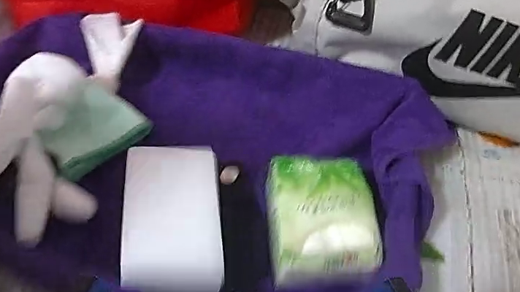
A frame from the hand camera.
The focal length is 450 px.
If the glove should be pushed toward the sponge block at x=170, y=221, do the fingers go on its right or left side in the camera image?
left
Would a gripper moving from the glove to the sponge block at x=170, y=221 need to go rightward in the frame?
yes
